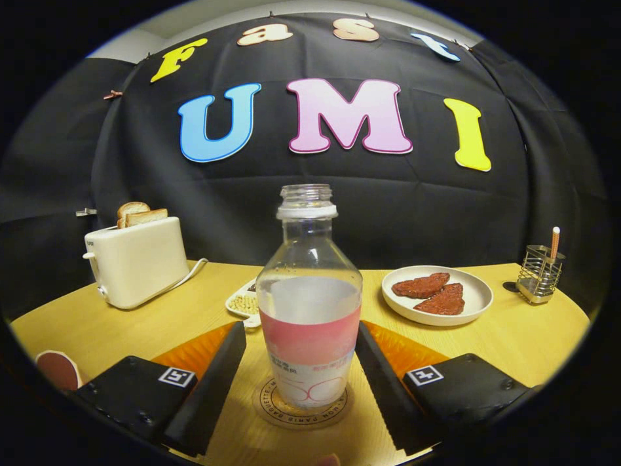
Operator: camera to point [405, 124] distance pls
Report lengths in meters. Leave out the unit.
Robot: 0.501
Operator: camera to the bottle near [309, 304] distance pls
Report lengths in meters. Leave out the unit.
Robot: 0.094
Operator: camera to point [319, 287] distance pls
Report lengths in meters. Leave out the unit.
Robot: 0.097
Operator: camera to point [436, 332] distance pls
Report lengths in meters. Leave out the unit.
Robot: 0.199
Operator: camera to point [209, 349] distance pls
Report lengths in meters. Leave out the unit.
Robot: 0.096
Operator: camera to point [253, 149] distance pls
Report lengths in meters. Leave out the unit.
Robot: 0.570
